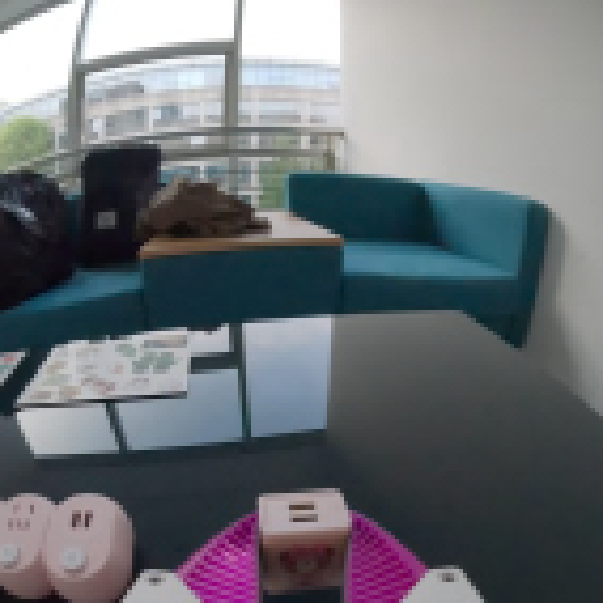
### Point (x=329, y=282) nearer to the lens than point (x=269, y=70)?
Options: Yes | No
Yes

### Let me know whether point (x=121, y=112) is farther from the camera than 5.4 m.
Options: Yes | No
No

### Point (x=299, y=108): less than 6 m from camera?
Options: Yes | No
Yes

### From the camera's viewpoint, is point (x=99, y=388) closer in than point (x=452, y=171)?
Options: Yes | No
Yes

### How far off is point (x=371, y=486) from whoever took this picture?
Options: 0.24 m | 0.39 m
0.24 m

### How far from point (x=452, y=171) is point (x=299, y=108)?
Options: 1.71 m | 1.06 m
1.71 m

